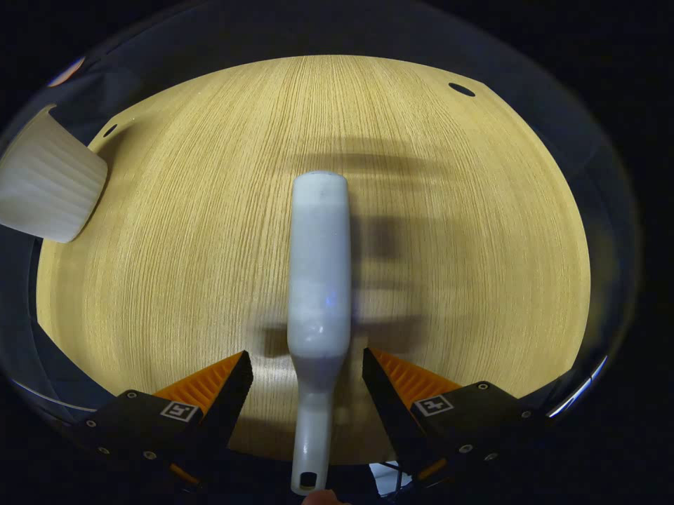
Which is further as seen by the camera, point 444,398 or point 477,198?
point 477,198

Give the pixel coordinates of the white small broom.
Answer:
(318, 267)

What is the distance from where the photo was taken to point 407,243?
0.164 m

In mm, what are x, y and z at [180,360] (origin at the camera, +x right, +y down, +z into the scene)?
(-129, 106, 135)

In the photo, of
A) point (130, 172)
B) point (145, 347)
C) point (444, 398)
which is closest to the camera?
point (444, 398)

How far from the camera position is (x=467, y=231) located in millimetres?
167

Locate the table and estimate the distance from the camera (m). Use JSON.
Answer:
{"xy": [185, 231], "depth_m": 0.167}

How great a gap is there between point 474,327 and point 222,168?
27.5 centimetres

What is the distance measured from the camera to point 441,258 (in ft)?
0.529

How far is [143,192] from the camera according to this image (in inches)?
7.07

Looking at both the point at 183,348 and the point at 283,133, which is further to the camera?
the point at 283,133

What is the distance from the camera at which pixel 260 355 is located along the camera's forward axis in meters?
0.143

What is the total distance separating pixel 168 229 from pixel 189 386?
0.540ft

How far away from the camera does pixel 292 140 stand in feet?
0.631

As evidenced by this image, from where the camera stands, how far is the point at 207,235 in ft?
0.545

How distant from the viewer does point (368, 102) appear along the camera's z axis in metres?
0.215

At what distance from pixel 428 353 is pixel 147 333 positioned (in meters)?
0.243

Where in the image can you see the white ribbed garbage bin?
[45, 186]

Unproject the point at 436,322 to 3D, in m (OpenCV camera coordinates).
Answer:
(0.076, 0.058, 0.149)

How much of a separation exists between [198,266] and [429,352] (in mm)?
199
